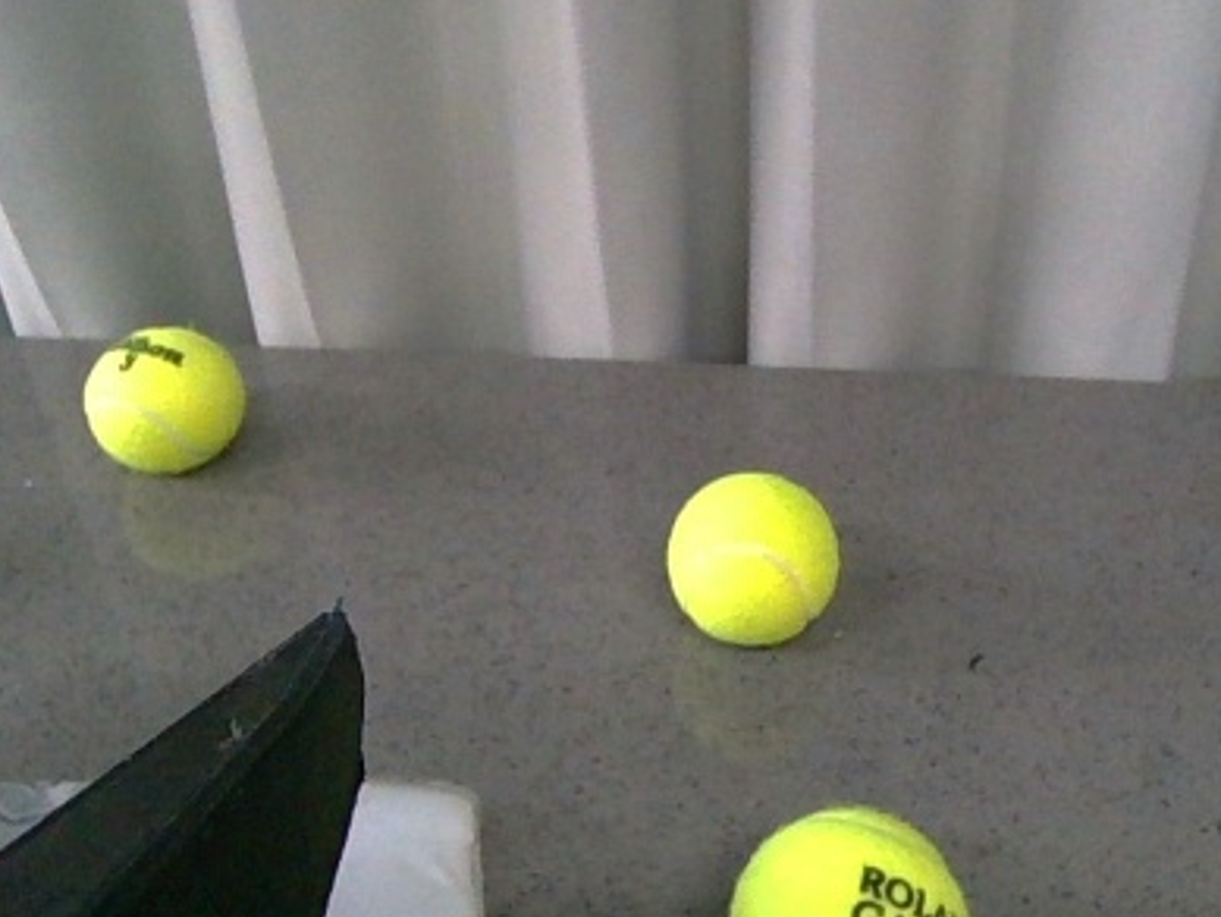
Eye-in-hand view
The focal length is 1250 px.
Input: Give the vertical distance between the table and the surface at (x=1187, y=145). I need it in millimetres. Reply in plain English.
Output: Its height is 139 mm.
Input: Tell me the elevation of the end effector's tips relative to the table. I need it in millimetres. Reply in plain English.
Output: The drop is 275 mm.
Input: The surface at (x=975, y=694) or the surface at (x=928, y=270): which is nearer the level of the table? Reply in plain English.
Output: The surface at (x=975, y=694) is lower.
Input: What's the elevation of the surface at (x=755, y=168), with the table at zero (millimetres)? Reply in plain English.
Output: It's 113 mm up.
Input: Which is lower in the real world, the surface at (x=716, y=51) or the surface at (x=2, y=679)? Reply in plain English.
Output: It's the surface at (x=2, y=679).
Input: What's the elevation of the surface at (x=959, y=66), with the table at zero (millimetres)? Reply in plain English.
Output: It's 170 mm up.
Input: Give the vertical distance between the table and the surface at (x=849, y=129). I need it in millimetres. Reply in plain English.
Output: It's 142 mm up.
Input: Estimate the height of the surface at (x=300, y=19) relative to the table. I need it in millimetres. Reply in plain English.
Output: It's 189 mm up.
